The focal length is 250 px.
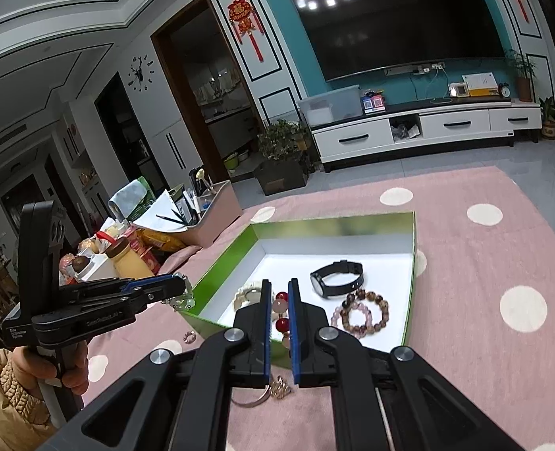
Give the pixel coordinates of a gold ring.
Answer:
[281,389]

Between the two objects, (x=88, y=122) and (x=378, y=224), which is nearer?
(x=378, y=224)

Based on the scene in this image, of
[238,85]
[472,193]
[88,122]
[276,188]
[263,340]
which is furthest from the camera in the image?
[238,85]

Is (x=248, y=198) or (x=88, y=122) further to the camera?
(x=88, y=122)

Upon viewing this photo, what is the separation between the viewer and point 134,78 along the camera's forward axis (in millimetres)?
2288

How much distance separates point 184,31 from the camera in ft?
7.605

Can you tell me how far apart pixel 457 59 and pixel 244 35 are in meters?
1.832

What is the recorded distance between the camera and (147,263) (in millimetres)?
557

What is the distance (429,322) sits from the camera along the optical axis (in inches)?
8.62

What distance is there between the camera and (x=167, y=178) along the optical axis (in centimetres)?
307.8

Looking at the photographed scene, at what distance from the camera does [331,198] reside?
1.828 feet

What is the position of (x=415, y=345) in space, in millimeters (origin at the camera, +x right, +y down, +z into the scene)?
(145, 127, 206)

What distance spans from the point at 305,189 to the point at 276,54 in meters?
1.227

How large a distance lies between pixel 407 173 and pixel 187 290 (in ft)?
5.261

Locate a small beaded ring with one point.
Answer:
(189, 338)

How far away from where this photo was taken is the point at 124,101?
306.0 centimetres

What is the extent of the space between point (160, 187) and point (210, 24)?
2.710 m

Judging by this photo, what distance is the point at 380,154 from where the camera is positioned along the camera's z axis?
1705 mm

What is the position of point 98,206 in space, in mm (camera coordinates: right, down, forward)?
(-3149, -333, 3455)
